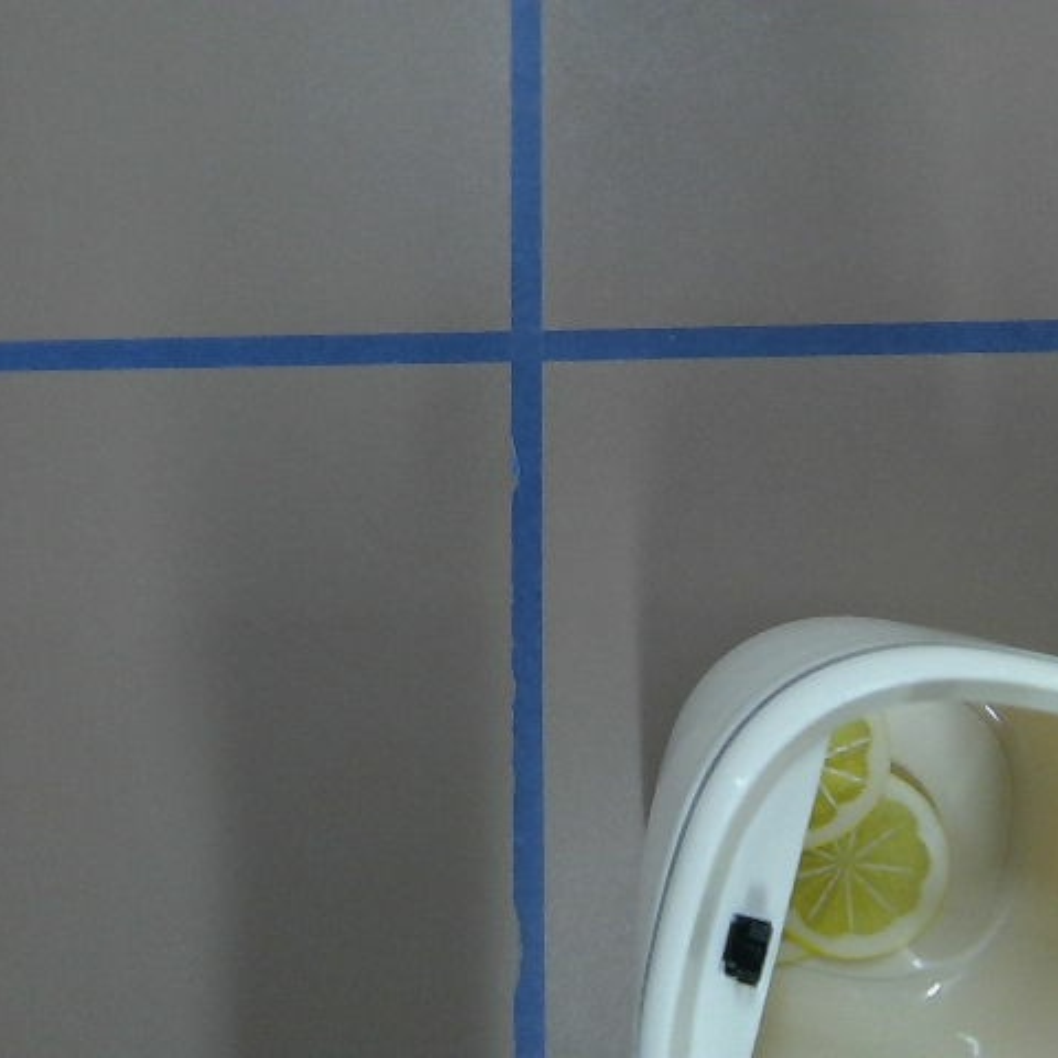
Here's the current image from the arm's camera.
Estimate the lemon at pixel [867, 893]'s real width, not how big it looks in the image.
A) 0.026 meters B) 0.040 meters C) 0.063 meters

B

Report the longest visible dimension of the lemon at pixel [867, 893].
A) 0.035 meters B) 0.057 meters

B

